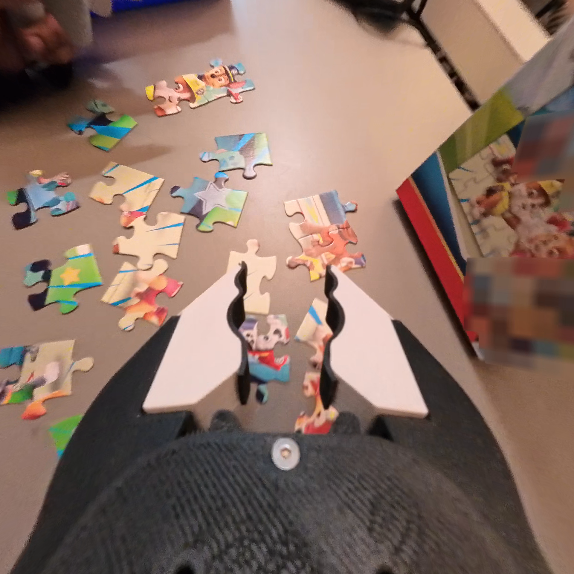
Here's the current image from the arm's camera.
Query: What depth does the camera see pixel <23, 78> at?
Result: 10.5 inches.
Query: distance camera pixel <543, 389>
Result: 8.6 inches.
Query: Out of pixel <227, 45> and pixel <272, 531>, which is closer in?
Result: Pixel <272, 531>.
Query: Determine whether pixel <31, 439> is positioned farther from the camera than pixel <66, 159>. Yes or no?
Result: No.
